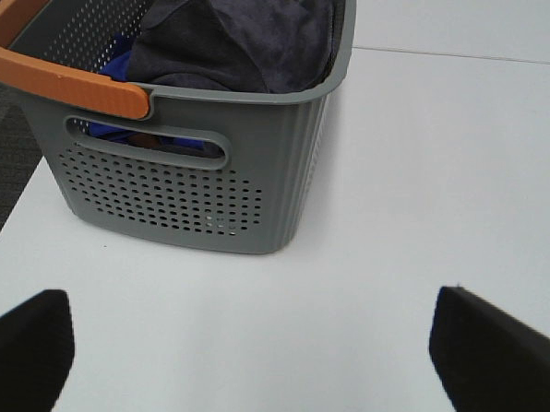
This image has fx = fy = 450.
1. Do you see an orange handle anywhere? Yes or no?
Yes.
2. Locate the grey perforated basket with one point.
(189,185)
